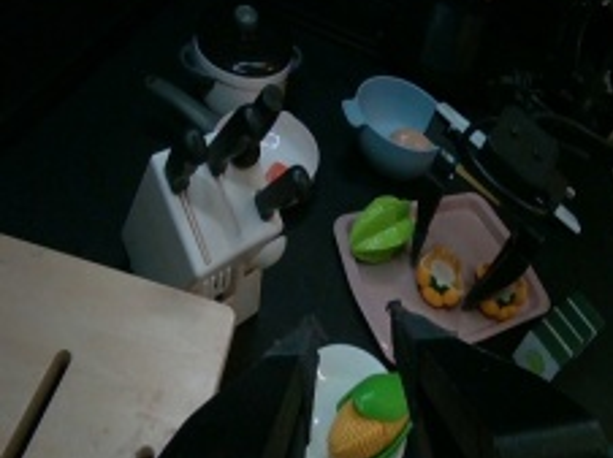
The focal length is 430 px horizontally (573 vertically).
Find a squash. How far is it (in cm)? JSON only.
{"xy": [440, 291], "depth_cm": 39.9}
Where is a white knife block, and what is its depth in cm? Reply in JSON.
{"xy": [212, 188], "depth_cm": 26.6}
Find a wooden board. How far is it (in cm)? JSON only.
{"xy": [71, 364], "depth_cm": 20.3}
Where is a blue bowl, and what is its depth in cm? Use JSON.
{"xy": [400, 115], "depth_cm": 54.7}
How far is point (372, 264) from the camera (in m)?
0.424
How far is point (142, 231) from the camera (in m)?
0.311
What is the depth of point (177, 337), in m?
0.223
